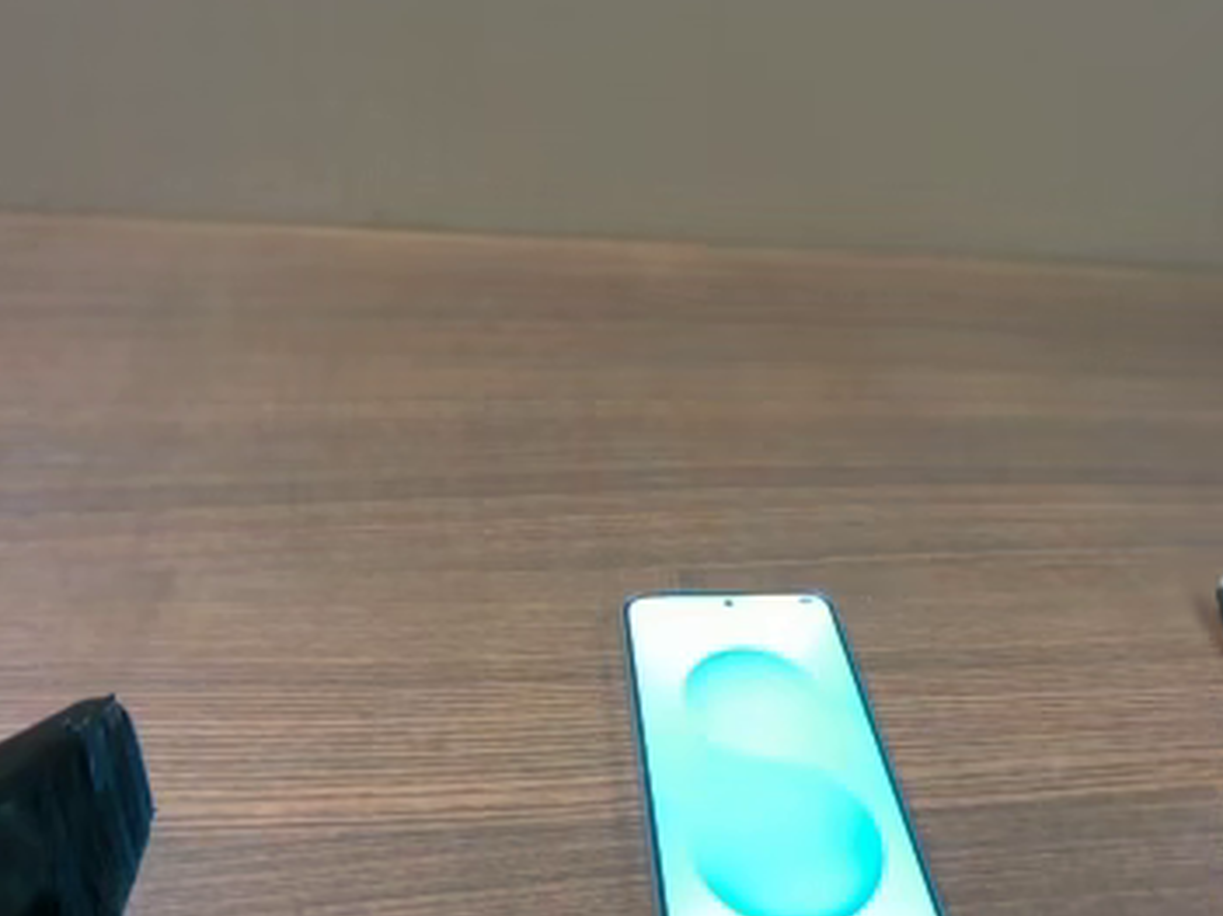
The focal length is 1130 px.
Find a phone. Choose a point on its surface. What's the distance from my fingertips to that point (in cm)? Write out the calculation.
Where the fingertips would meet: pixel (699, 761), depth ≈ 9.5 cm
Phone: pixel (789, 862), depth ≈ 28.8 cm
Forward = object depth - fingertip depth = 28.8 - 9.5 = 19.3 cm
Right of the fingertips ≈ 2.1 cm
Down from the fingertips ≈ 9.4 cm
Total distance = sqrt(forward^2 + right^2 + down^2) = sqrt(19.3^2 + 2.1^2 + 9.4^2) = 21.6 cm
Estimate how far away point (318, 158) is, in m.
0.583
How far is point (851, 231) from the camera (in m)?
0.653
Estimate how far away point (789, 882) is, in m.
0.283
